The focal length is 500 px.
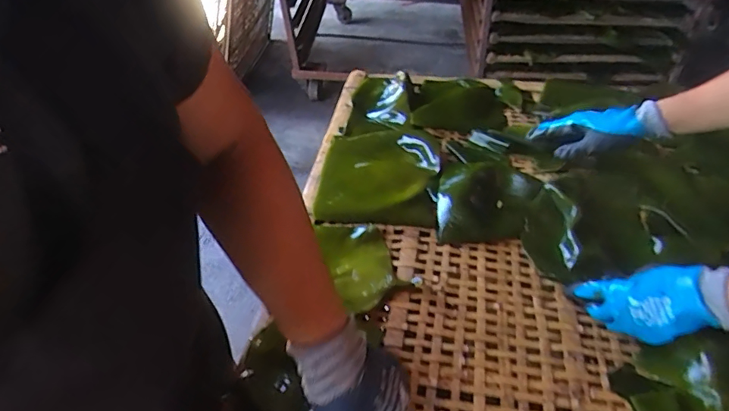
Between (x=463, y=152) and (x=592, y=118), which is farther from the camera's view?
(x=463, y=152)

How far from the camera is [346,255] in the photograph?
0.746 meters

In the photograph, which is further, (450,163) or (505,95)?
(505,95)

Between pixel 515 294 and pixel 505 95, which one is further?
pixel 505 95

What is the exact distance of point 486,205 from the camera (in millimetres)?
785

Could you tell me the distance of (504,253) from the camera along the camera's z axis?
731 mm

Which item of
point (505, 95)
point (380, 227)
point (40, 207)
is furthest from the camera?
point (505, 95)

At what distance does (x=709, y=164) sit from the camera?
877 mm

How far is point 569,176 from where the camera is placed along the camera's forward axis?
860 mm

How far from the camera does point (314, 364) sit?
396mm

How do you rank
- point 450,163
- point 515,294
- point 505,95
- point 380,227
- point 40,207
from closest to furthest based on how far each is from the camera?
point 40,207 → point 515,294 → point 380,227 → point 450,163 → point 505,95

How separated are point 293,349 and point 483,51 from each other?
247.3 cm

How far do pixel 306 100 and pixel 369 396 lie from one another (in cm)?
252.4

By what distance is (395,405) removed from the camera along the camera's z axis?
43.1 cm

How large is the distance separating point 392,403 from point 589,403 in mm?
267

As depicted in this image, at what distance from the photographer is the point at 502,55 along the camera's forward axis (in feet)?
8.397

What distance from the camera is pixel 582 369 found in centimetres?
59.0

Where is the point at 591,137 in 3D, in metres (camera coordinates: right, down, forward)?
(0.357, -0.107, 0.779)

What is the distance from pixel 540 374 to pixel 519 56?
7.461ft

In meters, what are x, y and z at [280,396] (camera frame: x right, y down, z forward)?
(-0.095, 0.216, 0.562)

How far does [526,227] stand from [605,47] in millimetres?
2260

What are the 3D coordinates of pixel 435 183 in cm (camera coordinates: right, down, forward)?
(11.8, -3.7, 82.2)

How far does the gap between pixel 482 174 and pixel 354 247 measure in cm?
25.6
